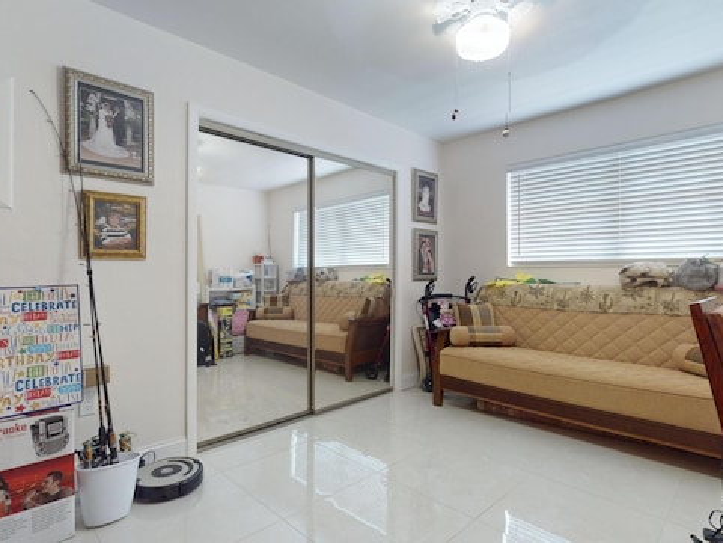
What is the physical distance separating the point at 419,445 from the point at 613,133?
3.02 metres

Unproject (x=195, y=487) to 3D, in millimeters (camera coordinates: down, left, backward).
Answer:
(1162, 892, -2171)

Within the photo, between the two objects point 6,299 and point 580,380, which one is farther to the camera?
point 580,380

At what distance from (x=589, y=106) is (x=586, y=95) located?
233 mm

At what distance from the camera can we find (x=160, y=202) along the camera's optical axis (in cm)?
245

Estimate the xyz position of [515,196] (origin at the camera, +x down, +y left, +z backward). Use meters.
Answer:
(-0.76, -1.58, -4.03)

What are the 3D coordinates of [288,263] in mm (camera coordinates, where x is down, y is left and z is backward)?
(-72, 642, -3552)

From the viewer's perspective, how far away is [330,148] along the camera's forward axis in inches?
134

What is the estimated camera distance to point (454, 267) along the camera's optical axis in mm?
4465

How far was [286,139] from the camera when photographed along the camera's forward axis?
3087mm

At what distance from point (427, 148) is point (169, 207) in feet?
9.35

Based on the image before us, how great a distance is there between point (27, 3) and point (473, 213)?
372cm

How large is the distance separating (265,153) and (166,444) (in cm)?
215

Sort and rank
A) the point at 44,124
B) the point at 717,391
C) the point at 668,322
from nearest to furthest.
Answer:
the point at 717,391
the point at 44,124
the point at 668,322

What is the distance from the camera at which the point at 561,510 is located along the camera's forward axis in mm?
1941

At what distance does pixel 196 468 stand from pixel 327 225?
2.15 m

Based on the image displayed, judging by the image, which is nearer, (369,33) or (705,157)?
(369,33)

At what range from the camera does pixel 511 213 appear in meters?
4.05

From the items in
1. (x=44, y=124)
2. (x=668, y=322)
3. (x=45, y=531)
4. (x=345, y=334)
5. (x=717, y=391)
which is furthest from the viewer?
(x=345, y=334)

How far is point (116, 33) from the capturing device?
230 cm

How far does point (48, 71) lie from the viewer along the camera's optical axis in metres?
2.09

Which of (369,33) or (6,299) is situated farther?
(369,33)

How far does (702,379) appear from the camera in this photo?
242 centimetres
